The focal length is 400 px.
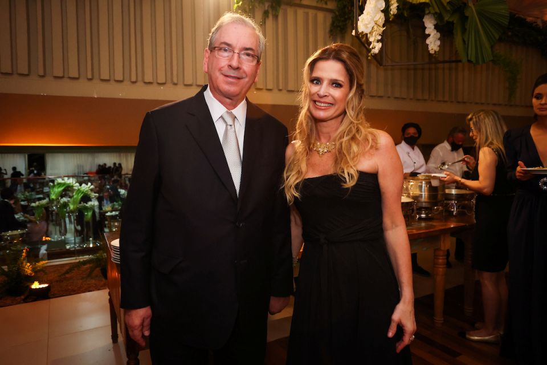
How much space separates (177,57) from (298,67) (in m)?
1.70

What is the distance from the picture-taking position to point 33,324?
3.35m

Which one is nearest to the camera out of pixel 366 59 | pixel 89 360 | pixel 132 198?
pixel 132 198

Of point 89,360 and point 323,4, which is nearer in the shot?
point 89,360

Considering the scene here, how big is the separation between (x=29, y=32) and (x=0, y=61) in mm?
419

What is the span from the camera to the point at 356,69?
1595 millimetres

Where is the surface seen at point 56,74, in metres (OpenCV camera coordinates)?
(-2.29, -1.14, 4.16)

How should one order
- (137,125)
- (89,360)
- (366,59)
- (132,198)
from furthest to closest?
(366,59) → (137,125) → (89,360) → (132,198)

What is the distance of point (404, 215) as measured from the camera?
3059mm

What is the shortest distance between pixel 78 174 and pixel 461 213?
451 centimetres

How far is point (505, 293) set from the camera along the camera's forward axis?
3.01 m

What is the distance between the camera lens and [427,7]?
4184 millimetres

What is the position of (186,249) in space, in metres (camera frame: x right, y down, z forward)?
(-0.31, 0.24, 1.42)

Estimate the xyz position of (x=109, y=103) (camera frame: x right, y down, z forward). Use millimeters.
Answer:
(-1866, -899, 4512)

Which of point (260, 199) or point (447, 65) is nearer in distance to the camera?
point (260, 199)

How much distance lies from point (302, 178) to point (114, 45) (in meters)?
3.75

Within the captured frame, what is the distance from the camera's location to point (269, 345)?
2936mm

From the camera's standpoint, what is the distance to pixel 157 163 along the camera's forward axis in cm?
141

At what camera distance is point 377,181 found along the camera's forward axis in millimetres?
1576

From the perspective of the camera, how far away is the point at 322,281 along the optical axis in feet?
5.14

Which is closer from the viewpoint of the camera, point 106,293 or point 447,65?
point 106,293

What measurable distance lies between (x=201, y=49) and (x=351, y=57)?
147 inches

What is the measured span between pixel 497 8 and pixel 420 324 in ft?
10.9
